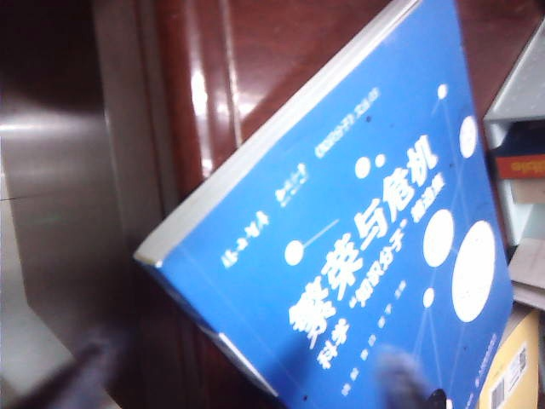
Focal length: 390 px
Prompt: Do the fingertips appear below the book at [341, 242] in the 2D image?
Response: Yes.

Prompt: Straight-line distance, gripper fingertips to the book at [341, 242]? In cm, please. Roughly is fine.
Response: It measures 6 cm.

